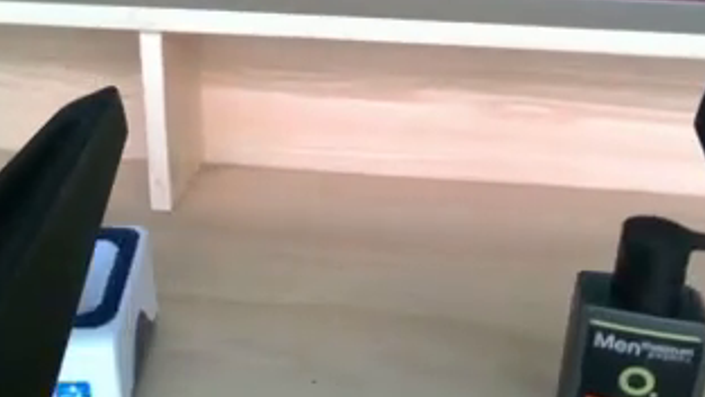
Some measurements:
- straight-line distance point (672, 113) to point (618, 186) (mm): 74
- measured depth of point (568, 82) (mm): 563
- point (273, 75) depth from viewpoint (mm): 587
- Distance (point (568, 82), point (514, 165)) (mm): 83
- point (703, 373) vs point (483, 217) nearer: point (703, 373)
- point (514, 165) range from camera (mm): 604
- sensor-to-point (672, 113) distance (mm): 568
